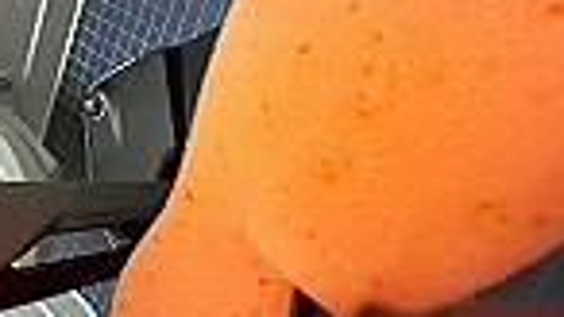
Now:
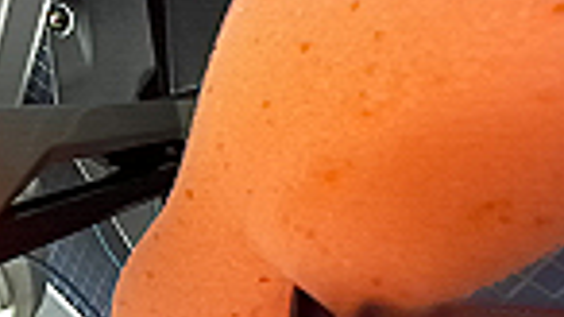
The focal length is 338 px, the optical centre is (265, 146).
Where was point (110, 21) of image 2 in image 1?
[137, 106]
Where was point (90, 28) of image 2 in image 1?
[121, 113]
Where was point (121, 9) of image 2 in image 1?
[147, 96]
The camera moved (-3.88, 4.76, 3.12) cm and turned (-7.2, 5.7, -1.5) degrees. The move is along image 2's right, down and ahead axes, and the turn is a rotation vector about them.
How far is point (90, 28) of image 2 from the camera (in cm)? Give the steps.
Same point in image 1: (121, 113)
Lens distortion: small
Without the rotation = (121, 113) rotated by (7.2, -5.7, 1.5) degrees = (77, 62)
Shift in y = 62 - 28 = 34 px
Pixels from centre = 62 - 146 = -84 px
Depth = (focal length × move down - pixels from centre × move ahead) / shift = (338 × 4.76 - (-84) × 3.12) / 34 = (1608.88 - (-262.08)) / 34 = 1870.96 / 34 = 55.0 cm
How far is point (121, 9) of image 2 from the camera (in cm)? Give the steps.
Same point in image 1: (147, 96)
Lens distortion: small
Without the rotation = (147, 96) rotated by (7.2, -5.7, 1.5) degrees = (106, 45)
Shift in y = 45 - 9 = 36 px
Pixels from centre = 45 - 146 = -101 px
Depth = (focal length × move down - pixels from centre × move ahead) / shift = (338 × 4.76 - (-101) × 3.12) / 36 = (1608.88 - (-315.12)) / 36 = 1924 / 36 = 53.4 cm
